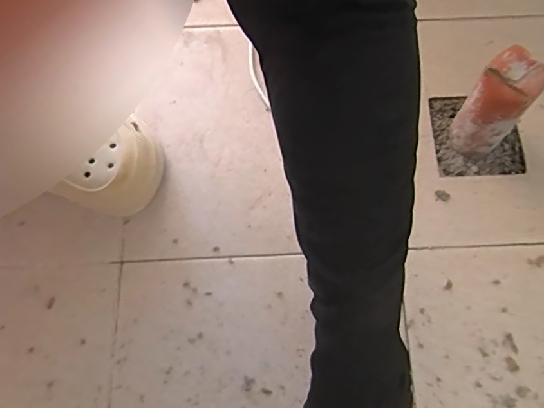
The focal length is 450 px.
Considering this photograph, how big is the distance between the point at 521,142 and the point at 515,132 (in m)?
0.013

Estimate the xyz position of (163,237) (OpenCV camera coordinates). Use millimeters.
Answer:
(-119, 36, 505)

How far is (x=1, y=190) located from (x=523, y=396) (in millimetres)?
616

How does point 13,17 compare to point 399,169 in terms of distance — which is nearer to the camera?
point 399,169

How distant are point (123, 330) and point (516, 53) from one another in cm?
47.2

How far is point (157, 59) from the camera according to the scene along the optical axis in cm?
49.3

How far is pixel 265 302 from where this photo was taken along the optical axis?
476 millimetres

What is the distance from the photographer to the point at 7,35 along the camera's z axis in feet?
1.633

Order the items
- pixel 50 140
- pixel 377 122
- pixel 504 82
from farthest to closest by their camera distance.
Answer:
pixel 50 140 > pixel 504 82 > pixel 377 122

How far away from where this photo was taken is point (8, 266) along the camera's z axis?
1.657ft

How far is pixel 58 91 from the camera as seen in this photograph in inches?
20.82

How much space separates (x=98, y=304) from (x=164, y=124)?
213mm

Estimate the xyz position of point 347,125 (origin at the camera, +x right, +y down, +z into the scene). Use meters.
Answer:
(0.043, -0.044, 0.251)

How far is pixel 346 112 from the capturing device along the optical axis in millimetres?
248

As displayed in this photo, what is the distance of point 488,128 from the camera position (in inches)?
17.74

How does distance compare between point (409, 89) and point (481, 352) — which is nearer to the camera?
point (409, 89)

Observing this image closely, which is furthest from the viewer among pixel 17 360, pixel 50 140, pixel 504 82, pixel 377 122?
pixel 50 140

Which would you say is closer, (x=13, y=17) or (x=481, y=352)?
(x=481, y=352)

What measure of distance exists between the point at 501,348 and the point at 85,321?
0.427 meters

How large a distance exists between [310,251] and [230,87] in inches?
13.11

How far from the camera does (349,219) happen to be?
0.265 m

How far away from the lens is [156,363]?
462 millimetres

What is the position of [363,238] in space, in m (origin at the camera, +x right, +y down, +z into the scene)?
(0.055, 0.021, 0.266)
